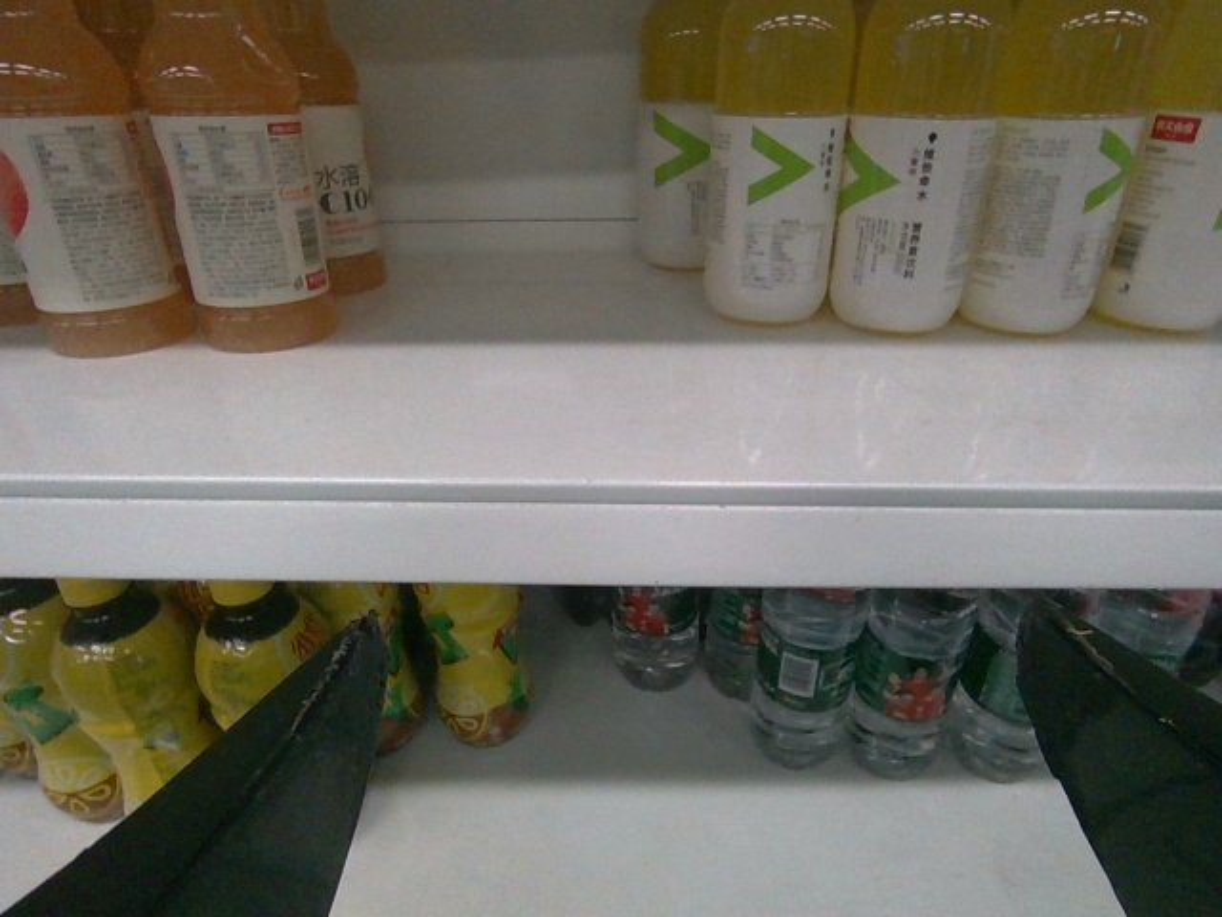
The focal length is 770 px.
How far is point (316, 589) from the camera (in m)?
0.436
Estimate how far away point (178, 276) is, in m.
0.381
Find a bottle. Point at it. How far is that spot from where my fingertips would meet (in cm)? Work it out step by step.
Where the fingertips would meet: pixel (693, 649), depth ≈ 10.0 cm
Bottle: pixel (787, 48), depth ≈ 34.1 cm
Ahead = object depth - fingertip depth = 34.1 - 10.0 = 24.1 cm
Right of the fingertips ≈ 6.4 cm
Down from the fingertips ≈ -21.5 cm
Total distance = sqrt(ahead^2 + right^2 + down^2) = sqrt(24.1^2 + 6.4^2 + (-21.5)^2) = 32.9 cm
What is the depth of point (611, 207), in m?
0.536
